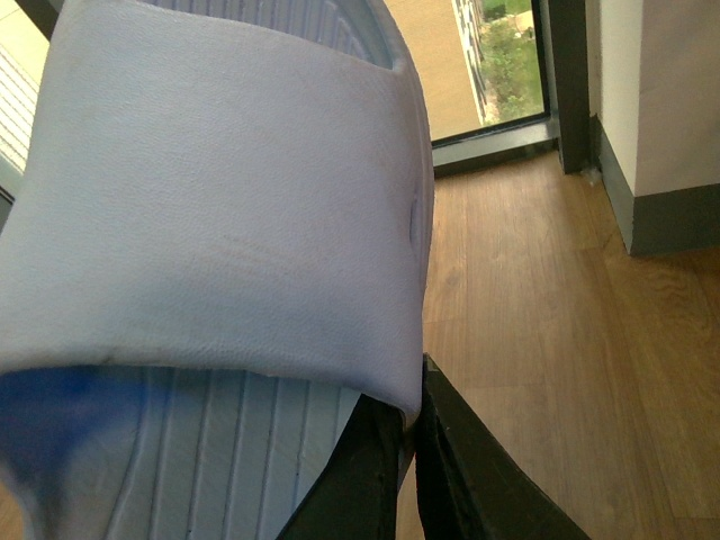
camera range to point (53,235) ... 7.2 cm
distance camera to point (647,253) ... 71.6 cm
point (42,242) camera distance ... 7.2 cm
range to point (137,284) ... 6.7 cm
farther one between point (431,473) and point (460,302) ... point (460,302)
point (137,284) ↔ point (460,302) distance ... 75.1 cm
